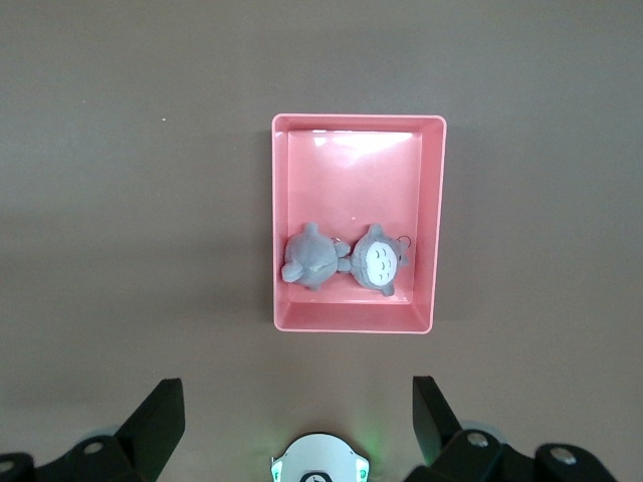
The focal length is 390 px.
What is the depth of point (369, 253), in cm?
60.1
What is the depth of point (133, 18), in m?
0.60
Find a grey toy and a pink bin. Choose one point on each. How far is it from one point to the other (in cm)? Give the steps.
Grey toy: pixel (313, 256), depth ≈ 60.6 cm
Pink bin: pixel (349, 173), depth ≈ 64.4 cm
Offset across the image ≈ 14.8 cm
Depth offset = 64.4 - 60.6 = 3.8 cm
Total distance = √(offset across the image² + depth offset²) = √(14.8² + 3.8²) = 15.3 cm
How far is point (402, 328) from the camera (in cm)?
60.1
